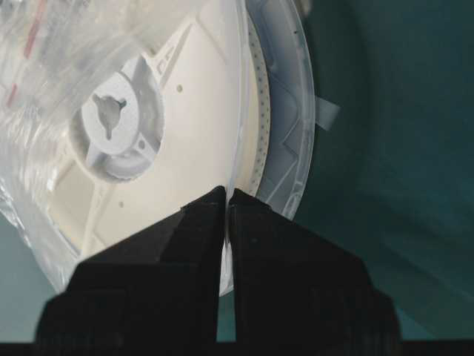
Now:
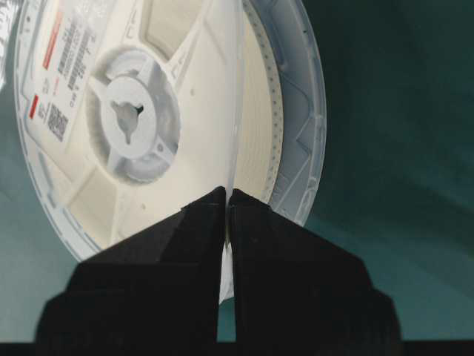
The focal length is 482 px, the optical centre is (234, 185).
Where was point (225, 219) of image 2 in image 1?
on the gripper
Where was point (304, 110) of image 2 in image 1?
moved
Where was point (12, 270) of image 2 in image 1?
out of view
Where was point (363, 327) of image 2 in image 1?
on the gripper
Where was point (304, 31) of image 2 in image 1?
moved
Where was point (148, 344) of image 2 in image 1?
on the gripper
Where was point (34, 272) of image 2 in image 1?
out of view
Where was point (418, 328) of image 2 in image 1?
out of view
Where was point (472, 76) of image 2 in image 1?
out of view
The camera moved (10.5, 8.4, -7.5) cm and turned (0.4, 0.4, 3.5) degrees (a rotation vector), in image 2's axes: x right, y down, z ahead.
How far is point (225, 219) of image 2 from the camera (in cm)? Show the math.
Same point in image 1: it moves with the camera, so can't triangulate
Estimated depth ≈ 13.2 cm
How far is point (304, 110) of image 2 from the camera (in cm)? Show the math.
Same point in image 1: it moved, so can't triangulate
Estimated depth ≈ 16.2 cm
